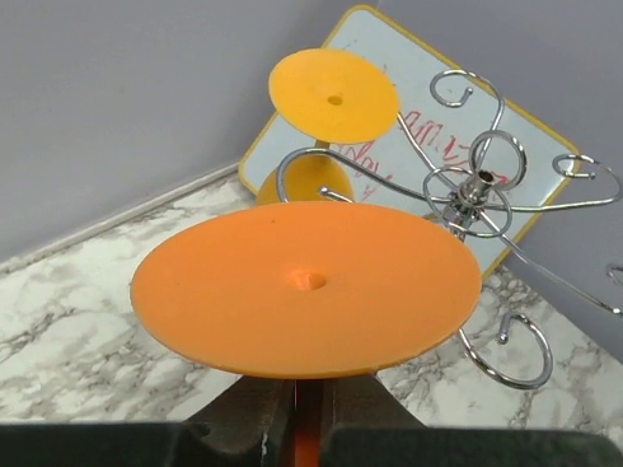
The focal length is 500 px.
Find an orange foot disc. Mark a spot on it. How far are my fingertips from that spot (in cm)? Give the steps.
Where the fingertips would meet: at (318, 336), depth ~ 14.9 cm
Orange foot disc: at (301, 289), depth ~ 10.6 cm
Forward = object depth - fingertip depth = 10.6 - 14.9 = -4.3 cm
Right of the fingertips ~ -0.2 cm
Down from the fingertips ~ -1.5 cm
Total distance = sqrt(forward**2 + right**2 + down**2) = sqrt((-4.3)**2 + (-0.2)**2 + (-1.5)**2) = 4.6 cm
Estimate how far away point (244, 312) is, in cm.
9.7
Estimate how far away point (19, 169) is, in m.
0.473
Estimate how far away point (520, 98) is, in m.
0.689
